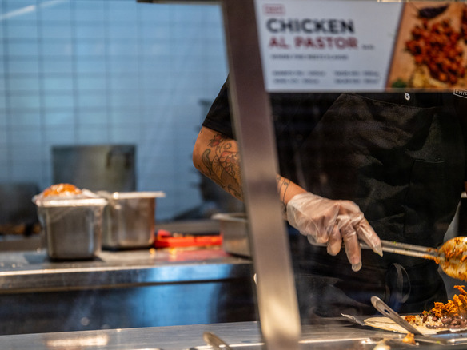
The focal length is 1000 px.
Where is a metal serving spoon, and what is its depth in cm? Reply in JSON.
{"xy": [452, 256], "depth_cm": 167.7}
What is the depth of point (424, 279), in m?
1.782
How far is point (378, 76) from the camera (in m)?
1.350
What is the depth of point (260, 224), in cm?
124.8
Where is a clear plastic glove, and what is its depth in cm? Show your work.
Location: (333, 225)
Endpoints: (289, 201), (382, 252)
Apparent size = sqrt((382 - 289)^2 + (252 - 201)^2) = 106 px
Physical size ≈ 16.0 cm
Distance = focal length * physical size / apparent size = 1000 * 16.0 / 106 = 150.9 cm
